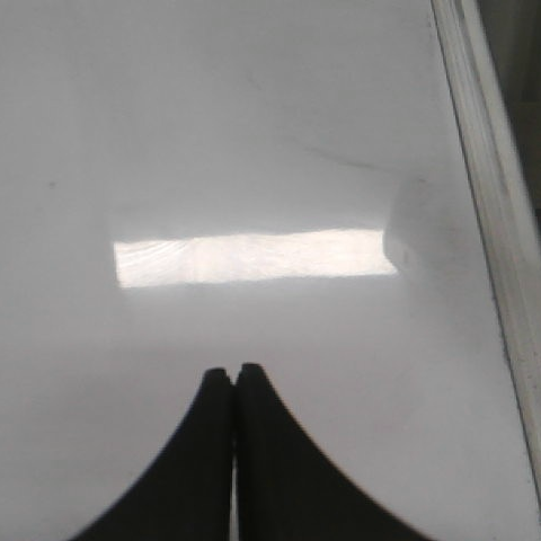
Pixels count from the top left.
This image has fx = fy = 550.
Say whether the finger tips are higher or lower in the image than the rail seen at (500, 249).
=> In the image, the finger tips appear lower than the rail seen at (500, 249).
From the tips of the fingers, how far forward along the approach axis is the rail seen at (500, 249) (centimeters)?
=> The rail seen at (500, 249) is 9.5 centimeters ahead.
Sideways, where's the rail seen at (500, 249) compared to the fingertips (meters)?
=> Maybe 0.100 meters right.
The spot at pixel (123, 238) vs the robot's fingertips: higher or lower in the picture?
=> In the picture, the spot at pixel (123, 238) appears higher than the robot's fingertips.
